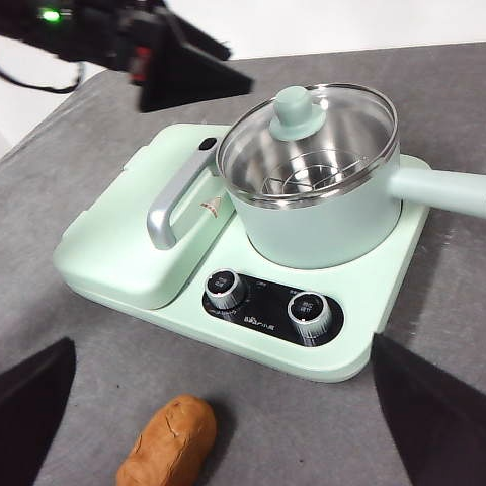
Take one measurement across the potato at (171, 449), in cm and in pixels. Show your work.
Actual size ≈ 5.8 cm
Endpoints: (142, 431), (201, 468)
Size in pixels = sqrt((201 - 142)^2 + (468 - 431)^2) = 70 px
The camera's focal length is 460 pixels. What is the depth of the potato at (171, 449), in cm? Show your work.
Depth = focal length * actual size / size in pixels = 460 * 5.8 / 70 = 38.1 cm
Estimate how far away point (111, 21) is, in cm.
32.7
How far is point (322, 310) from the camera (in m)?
0.360
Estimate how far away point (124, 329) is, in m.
0.513
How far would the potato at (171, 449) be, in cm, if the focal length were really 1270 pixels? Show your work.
Depth = focal length * actual size / size in pixels = 1270 * 5.8 / 70 = 105.2 cm
